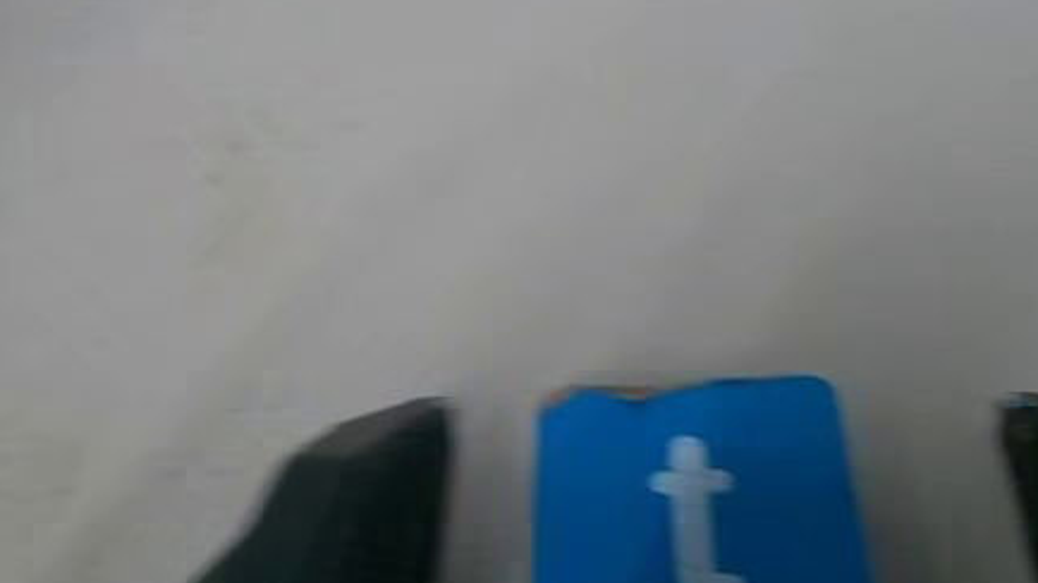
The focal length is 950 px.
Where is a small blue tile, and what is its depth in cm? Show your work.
Location: (701, 565)
Edge pixels: (535, 548), (862, 533)
Apparent size = √((862 − 535)² + (548 − 533)²) = 327 px
True size ≈ 3.0 cm
Distance = focal length × true size ÷ apparent size = 950 × 3.0 ÷ 327 = 8.7 cm
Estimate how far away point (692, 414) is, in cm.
9.4
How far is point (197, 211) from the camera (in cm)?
12.3
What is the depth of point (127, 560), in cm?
9.5
